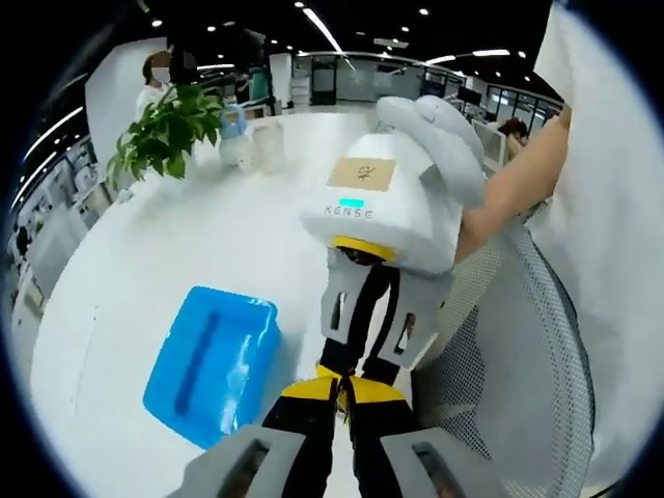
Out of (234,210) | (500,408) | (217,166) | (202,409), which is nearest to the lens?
(500,408)

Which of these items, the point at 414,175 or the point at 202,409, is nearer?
the point at 414,175

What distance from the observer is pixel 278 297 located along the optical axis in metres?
0.287

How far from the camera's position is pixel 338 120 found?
1050 mm

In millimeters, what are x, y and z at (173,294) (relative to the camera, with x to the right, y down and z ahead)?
(-276, 38, 276)

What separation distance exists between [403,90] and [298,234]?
557.7 cm

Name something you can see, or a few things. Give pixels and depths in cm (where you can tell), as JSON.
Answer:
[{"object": "plant", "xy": [162, 130]}, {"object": "bottle", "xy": [237, 135], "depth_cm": 51.7}, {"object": "mesh chair", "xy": [509, 385]}]

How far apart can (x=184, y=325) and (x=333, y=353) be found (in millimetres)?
188

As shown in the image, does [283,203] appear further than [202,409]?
Yes

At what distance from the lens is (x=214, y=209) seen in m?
0.428

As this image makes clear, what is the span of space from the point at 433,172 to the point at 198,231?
45.3cm

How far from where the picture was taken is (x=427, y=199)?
7.3 centimetres

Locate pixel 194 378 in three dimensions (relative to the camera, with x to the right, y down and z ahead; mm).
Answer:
(-181, 130, 196)

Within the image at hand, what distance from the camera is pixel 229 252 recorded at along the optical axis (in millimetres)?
339

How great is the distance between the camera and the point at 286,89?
13.167 feet

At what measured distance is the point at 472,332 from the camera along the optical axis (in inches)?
8.35

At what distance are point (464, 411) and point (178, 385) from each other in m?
0.325

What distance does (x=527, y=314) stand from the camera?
0.517 ft
